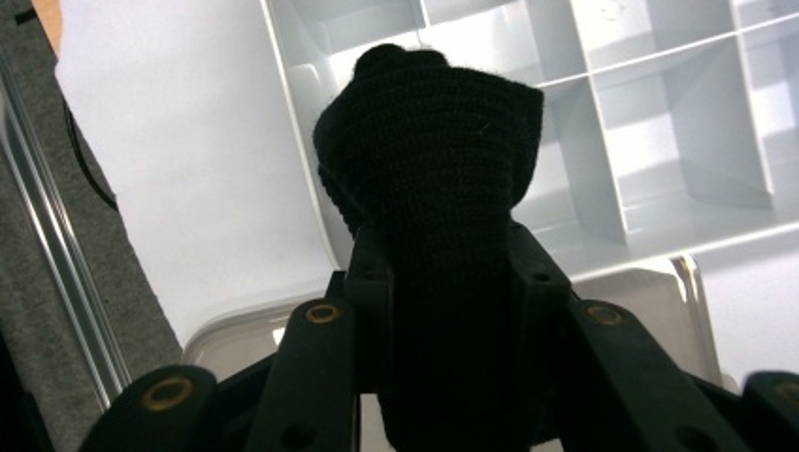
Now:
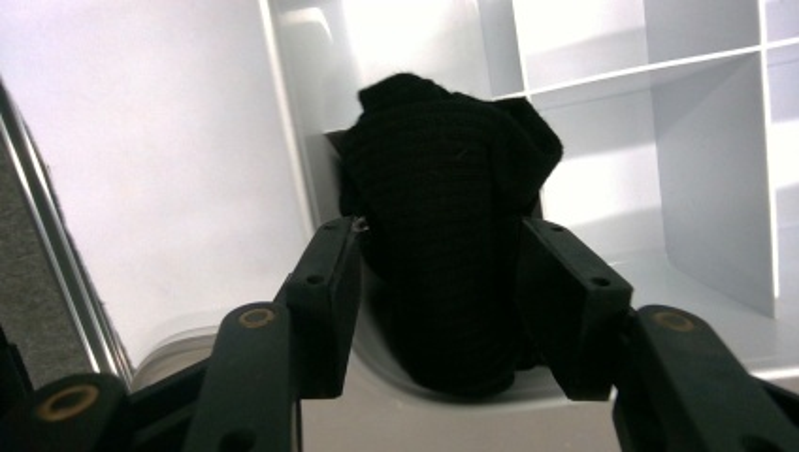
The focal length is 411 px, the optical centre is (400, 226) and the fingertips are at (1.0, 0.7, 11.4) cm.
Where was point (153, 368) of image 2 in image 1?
[198, 343]
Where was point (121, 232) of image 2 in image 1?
[170, 239]
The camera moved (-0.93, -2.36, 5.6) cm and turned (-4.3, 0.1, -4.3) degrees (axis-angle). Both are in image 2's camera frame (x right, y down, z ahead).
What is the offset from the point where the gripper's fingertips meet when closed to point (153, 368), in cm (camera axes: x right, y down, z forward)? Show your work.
Match in image 1: (198, 343)
Lens distortion: small
With the camera's turn undone = (198, 343) rotated by (4.3, -0.1, 4.3) degrees = (194, 295)
Disparity in y = 295 - 368 = -73 px
Pixels from centre = 295 - 226 = 69 px
Depth = (focal length · move down - pixels from centre · move ahead) / disparity = (411 · (-2.36) - 69 · 5.6) / (-73) = (-969.96 - 386.4) / (-73) = -1356.36 / (-73) = 18.6 cm
Right of the camera = (x - centre x) · depth / focal length = (153 - 400) · 18.6 / 411 = -11.2 cm
Down from the camera = (y - centre y) · depth / focal length = (368 - 226) · 18.6 / 411 = 6.4 cm
Offset = (right, down, depth) - fingertips = (-11.2, 6.4, 18.6) - (1.0, 0.7, 11.4) = (-12.2, 5.7, 7.2) cm
Between the fingers? no
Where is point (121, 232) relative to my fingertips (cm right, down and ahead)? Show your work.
Match in image 1: (170, 239)
Lens distortion: small
With the camera's turn undone = (170, 239) rotated by (4.3, -0.1, 4.3) degrees = (169, 191)
Disparity in x = 169 - 121 = 48 px
Pixels from centre = 169 - 400 = -231 px
Depth = (focal length · move right - pixels from centre · move ahead) / disparity = (411 · (-0.93) - (-231) · 5.6) / 48 = (-382.23 - (-1293.6)) / 48 = 911.37 / 48 = 19.0 cm
Right of the camera ≈ -13.1 cm
Down from the camera ≈ 0.3 cm
Offset = (right, down, depth) - fingertips = (-13.1, 0.3, 19.0) - (1.0, 0.7, 11.4) = (-14.1, -0.4, 7.6) cm
Between the fingers? no
